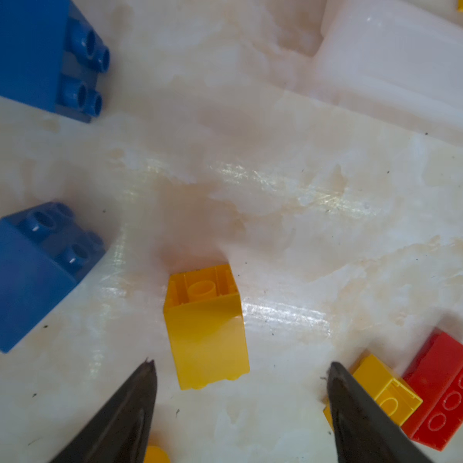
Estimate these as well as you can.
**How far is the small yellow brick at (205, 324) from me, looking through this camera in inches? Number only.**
4.2

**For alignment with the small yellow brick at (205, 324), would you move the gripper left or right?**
left

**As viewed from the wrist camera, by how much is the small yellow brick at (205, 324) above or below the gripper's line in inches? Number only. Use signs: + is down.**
-0.2

